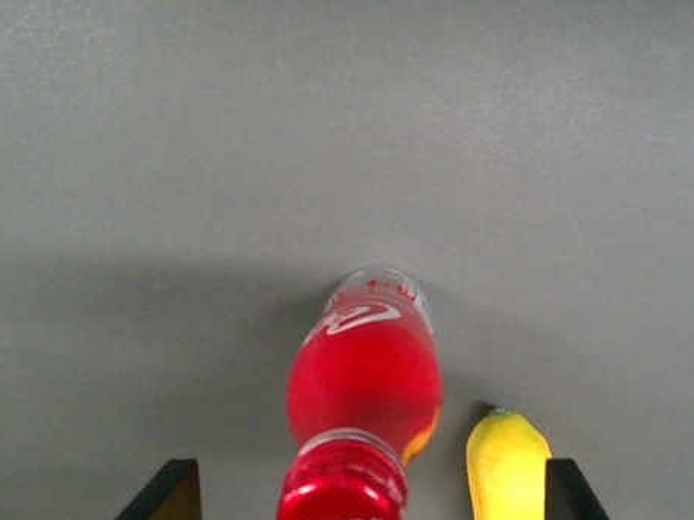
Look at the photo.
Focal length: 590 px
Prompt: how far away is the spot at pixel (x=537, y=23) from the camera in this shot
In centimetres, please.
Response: around 26.5 cm

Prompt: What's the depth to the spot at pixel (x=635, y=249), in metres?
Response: around 0.277 m

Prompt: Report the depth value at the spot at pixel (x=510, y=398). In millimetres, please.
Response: around 294 mm

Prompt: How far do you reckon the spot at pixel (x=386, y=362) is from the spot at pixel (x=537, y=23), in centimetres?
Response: around 18.9 cm

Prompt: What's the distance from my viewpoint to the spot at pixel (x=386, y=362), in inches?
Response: around 6.3 in

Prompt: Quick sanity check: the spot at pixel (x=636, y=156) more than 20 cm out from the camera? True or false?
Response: true

